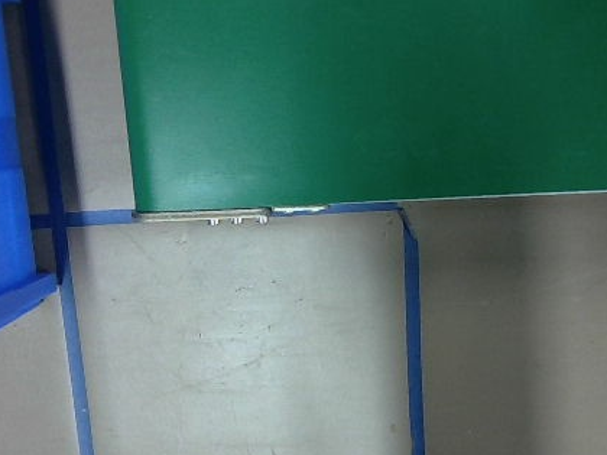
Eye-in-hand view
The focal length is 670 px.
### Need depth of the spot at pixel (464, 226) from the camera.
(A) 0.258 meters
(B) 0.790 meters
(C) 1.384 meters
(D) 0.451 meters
(D) 0.451 meters

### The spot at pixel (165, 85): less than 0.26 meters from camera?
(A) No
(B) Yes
(A) No

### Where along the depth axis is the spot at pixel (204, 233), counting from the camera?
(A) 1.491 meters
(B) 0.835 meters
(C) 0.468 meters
(C) 0.468 meters

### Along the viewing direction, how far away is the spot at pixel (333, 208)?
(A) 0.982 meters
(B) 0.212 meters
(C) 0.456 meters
(C) 0.456 meters

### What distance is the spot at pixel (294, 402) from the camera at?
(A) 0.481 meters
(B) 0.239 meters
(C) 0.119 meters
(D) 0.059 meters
(A) 0.481 meters

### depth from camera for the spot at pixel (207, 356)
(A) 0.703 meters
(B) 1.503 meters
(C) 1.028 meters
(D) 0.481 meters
(D) 0.481 meters

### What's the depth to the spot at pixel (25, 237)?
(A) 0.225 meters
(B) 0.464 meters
(B) 0.464 meters

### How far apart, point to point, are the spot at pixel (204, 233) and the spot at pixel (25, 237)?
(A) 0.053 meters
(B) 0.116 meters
(B) 0.116 meters

